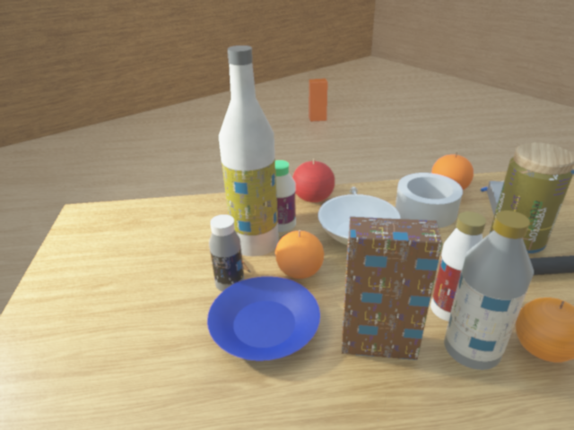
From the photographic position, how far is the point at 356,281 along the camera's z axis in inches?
18.14

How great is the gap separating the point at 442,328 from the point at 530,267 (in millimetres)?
154

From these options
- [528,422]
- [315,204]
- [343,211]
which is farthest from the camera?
[315,204]

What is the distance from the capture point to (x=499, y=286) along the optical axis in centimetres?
43.5

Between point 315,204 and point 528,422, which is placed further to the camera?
point 315,204

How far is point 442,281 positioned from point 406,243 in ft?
0.50

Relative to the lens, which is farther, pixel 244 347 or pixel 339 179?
pixel 339 179

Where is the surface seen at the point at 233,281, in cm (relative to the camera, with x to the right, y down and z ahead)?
(-7.4, 9.2, 61.0)

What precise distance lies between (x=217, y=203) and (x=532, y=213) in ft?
1.68

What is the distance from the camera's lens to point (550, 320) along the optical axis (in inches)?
18.95

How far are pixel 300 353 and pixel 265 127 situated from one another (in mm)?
293

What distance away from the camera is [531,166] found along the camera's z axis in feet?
1.97

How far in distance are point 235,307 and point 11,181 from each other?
94.45 inches

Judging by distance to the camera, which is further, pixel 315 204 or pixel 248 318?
pixel 315 204

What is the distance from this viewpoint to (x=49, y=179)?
2464 mm

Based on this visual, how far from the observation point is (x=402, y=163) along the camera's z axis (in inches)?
99.43

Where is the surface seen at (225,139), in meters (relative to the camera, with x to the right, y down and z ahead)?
(-0.082, -0.101, 0.589)

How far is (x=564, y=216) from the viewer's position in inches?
29.71

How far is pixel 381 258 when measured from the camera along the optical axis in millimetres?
440

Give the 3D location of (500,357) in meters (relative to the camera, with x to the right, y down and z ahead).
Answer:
(0.244, 0.163, 0.504)

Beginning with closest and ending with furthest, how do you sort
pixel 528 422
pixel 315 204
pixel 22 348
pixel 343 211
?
pixel 528 422 → pixel 22 348 → pixel 343 211 → pixel 315 204

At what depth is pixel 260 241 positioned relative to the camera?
26.39 inches

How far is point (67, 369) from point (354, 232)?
37.2 centimetres
